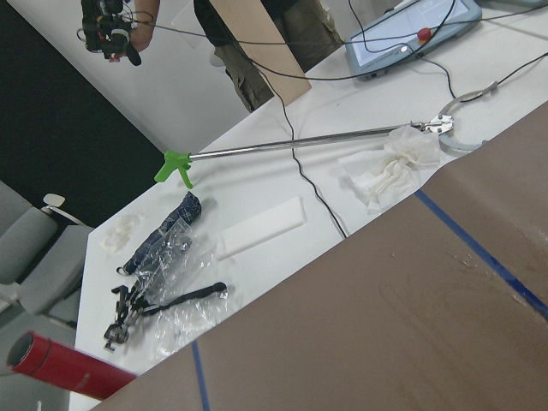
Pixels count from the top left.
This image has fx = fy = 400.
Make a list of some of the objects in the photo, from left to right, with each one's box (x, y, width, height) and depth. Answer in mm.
- red cylinder: [7, 331, 129, 69], 542 mm
- brown cardboard sheet: [95, 124, 453, 287], 464 mm
- crumpled white tissue: [99, 214, 45, 40], 1088 mm
- folded dark blue umbrella: [117, 192, 84, 83], 954 mm
- clear plastic bag: [135, 219, 100, 141], 856 mm
- green reacher grabber tool: [154, 116, 299, 72], 1020 mm
- brown cardboard sheet: [211, 0, 101, 104], 934 mm
- white foam block: [217, 196, 89, 64], 823 mm
- crumpled white tissue: [338, 126, 103, 87], 726 mm
- teach pendant tablet: [346, 0, 135, 80], 937 mm
- brown cardboard sheet: [422, 103, 126, 200], 490 mm

